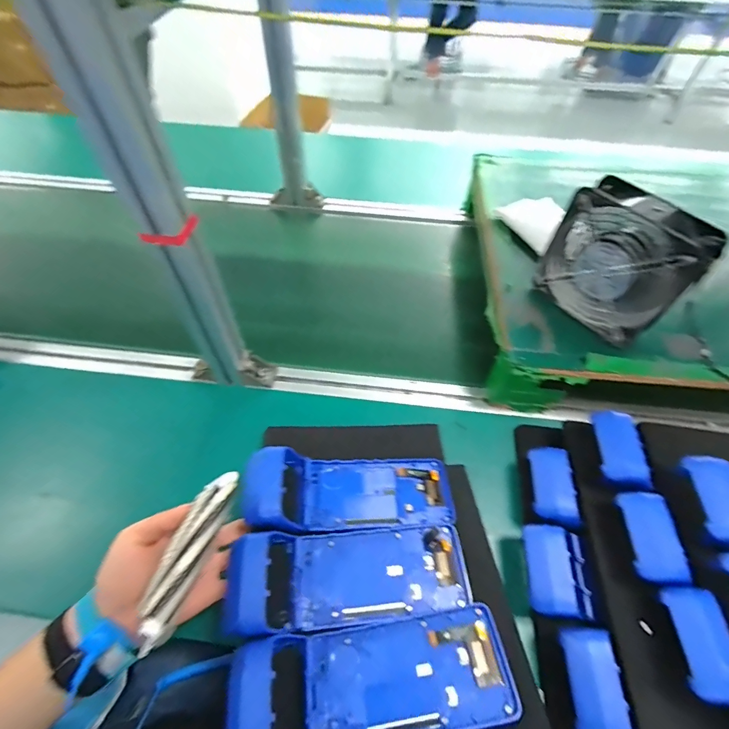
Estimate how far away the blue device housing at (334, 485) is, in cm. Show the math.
Opposite edges: (241, 487), (452, 503)
Real size ≈ 23.7 cm
Size in the image = √((452 - 241)² + (503 - 487)²) = 212 px
Focal length ≈ 390 px
Distance = focal length · real size / size in the image = 390 · 23.7 / 212 = 43.6 cm
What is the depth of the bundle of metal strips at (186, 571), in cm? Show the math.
Opposite edges: (226, 473), (138, 659)
Real size ≈ 15.6 cm
Size in the image = √((226 - 138)² + (659 - 473)²) = 206 px
Distance = focal length · real size / size in the image = 390 · 15.6 / 206 = 29.5 cm
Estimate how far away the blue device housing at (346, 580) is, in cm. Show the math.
Opposite edges: (226, 587), (464, 565)
Real size ≈ 23.2 cm
Size in the image = √((464 - 226)² + (587 - 565)²) = 239 px
Distance = focal length · real size / size in the image = 390 · 23.2 / 239 = 37.9 cm
